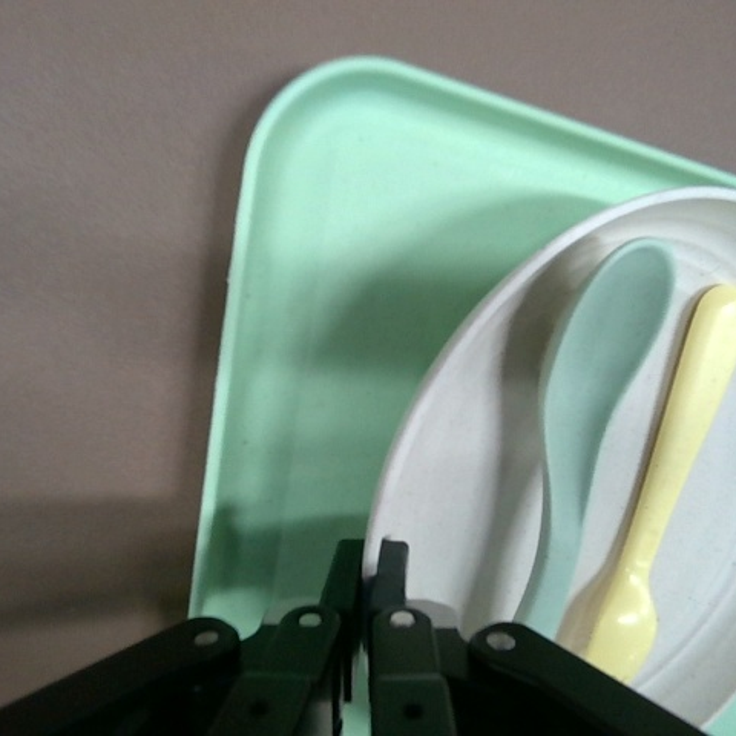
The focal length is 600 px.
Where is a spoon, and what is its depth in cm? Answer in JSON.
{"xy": [626, 621], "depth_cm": 20.0}
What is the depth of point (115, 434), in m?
0.153
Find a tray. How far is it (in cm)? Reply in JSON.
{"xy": [394, 175], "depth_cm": 16.2}
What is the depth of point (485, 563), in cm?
18.4
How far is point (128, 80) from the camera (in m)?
0.138
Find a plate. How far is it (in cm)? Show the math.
Position in the image: (459, 494)
Opposite edges: (566, 605), (728, 189)
Size in the image = sqrt((728 - 566)^2 + (605 - 189)^2) = 446 px
Actual size ≈ 13.9 cm
Distance from the camera = focal length * actual size / size in the image = 600 * 13.9 / 446 = 18.7 cm
